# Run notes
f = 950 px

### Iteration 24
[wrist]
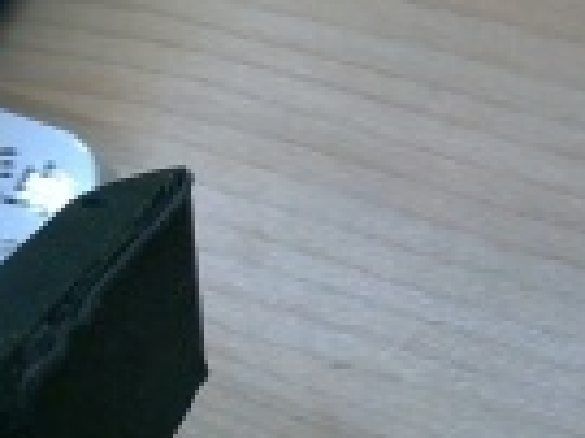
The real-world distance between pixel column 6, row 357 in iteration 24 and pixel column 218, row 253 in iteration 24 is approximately 0.08 m.
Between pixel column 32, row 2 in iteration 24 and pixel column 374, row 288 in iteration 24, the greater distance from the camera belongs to pixel column 32, row 2 in iteration 24.

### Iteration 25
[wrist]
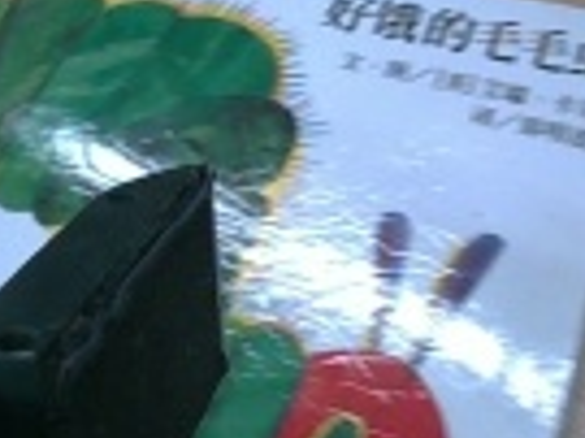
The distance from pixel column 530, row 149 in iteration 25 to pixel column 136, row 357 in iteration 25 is 0.08 m.
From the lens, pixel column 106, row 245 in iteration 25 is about 0.08 m away.

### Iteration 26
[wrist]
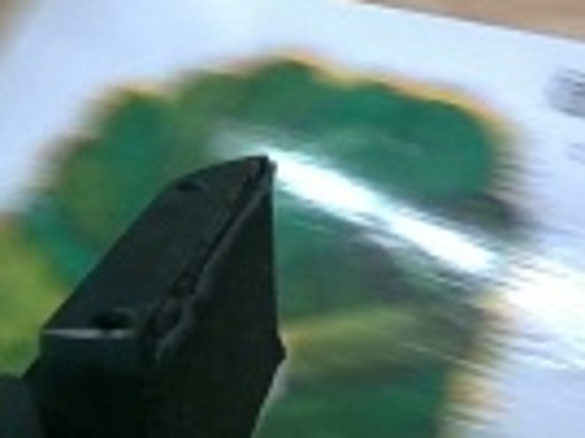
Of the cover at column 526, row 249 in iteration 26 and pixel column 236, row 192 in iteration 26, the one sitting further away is the cover at column 526, row 249 in iteration 26.
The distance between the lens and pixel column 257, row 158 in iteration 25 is 0.16 m.
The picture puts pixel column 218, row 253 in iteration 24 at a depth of 0.15 m.
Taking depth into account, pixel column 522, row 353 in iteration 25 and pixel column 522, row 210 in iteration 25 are 0.02 m apart.
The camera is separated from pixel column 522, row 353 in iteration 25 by 0.13 m.
